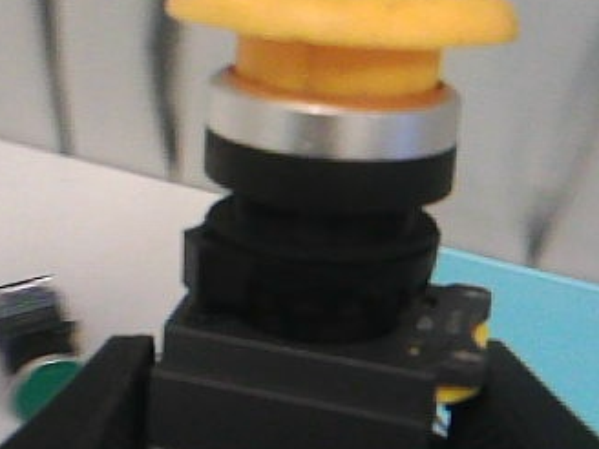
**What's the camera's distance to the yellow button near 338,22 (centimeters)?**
That's 9.1 cm.

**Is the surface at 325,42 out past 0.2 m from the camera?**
no

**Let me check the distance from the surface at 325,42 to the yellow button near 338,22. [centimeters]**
Around 0.3 cm, point to point.

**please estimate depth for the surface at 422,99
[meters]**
0.102 m or so.

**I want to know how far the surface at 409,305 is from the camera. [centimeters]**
About 11.2 cm.

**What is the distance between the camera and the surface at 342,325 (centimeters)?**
It's about 10.4 cm away.

